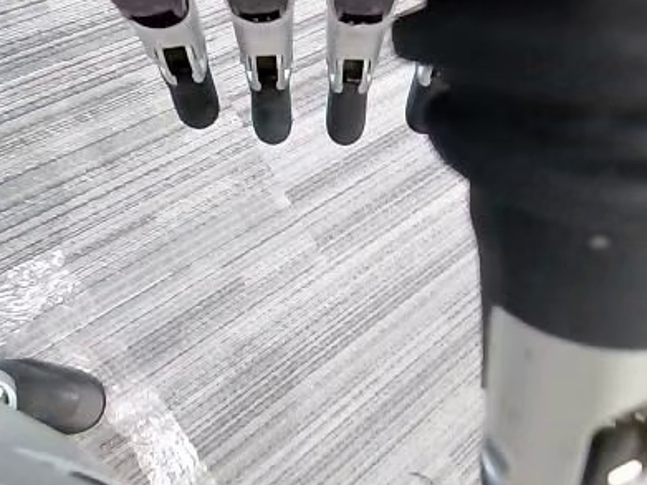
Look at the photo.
- Estimate the distance from the camera to the surface at (35,72).
- About 53.8 cm from the camera.
- For the surface at (366,47) and the surface at (254,373), which is farther from the camera?
- That would be the surface at (254,373).
- Let me check the distance from the surface at (310,217) to the surface at (366,47).
- 46.7 cm or so.
- Measure how far the surface at (199,331) and the surface at (254,373) are from each other.
- Just about 7.8 cm.
- depth from camera for the surface at (199,331)
- Roughly 55.3 cm from the viewpoint.
- Are the camera and the surface at (310,217) less than 100 cm apart? (yes/no)
- Yes
- How far is the surface at (249,204) to the surface at (35,72)?
- They're about 26.4 cm apart.
- i need the depth for the surface at (249,204)
- 59.5 cm or so.
